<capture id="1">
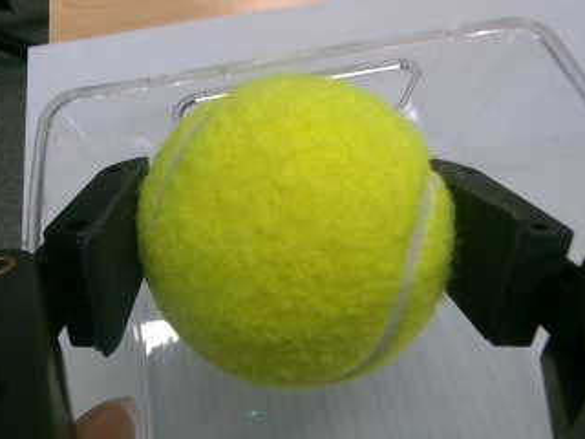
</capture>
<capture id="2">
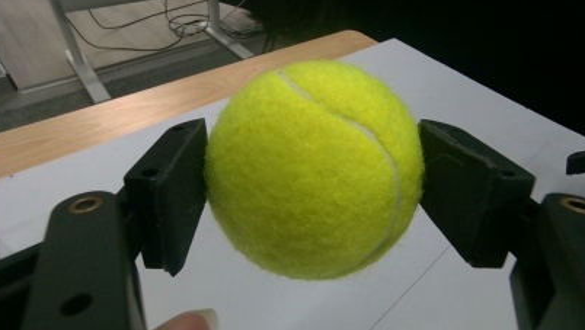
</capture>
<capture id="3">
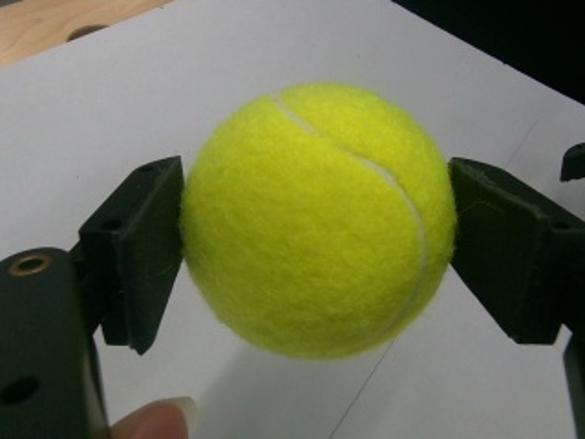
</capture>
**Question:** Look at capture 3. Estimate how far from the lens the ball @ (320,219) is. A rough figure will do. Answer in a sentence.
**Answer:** From where the picture was taken, the ball @ (320,219) is about 82 millimeters away.

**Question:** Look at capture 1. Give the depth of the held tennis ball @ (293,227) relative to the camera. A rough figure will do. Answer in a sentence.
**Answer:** From where the picture was taken, the held tennis ball @ (293,227) is about 73 millimeters away.

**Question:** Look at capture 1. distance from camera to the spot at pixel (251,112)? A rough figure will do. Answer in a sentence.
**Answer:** The spot at pixel (251,112) sits 79 millimeters from the camera.

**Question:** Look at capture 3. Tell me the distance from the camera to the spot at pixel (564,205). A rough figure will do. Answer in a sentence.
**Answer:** Relative to the camera, the spot at pixel (564,205) sits at a depth of 279 millimeters.

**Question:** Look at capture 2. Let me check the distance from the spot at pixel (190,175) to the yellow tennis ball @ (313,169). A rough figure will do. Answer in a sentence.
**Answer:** From the spot at pixel (190,175) to the yellow tennis ball @ (313,169) it is 36 millimeters.

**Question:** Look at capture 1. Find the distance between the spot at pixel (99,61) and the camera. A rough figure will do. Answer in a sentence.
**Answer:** Measured from the camera, the spot at pixel (99,61) is 219 millimeters away.

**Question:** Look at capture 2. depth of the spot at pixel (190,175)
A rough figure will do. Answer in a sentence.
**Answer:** The spot at pixel (190,175) has a depth from the camera of 91 millimeters.

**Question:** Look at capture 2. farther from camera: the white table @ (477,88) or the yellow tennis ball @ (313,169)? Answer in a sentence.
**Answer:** Depth comparison of the white table @ (477,88) and the yellow tennis ball @ (313,169): the farther is the white table.

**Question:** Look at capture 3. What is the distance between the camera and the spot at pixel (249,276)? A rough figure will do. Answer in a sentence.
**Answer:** The camera is separated from the spot at pixel (249,276) by 88 millimeters.

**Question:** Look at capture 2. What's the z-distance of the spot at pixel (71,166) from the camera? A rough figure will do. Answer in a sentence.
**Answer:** The spot at pixel (71,166) appears at a camera distance of 304 millimeters.

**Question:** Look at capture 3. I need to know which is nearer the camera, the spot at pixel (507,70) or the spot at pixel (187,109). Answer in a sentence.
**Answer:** Of the spot at pixel (507,70) and the spot at pixel (187,109), the lower depth value goes to the spot at pixel (187,109).

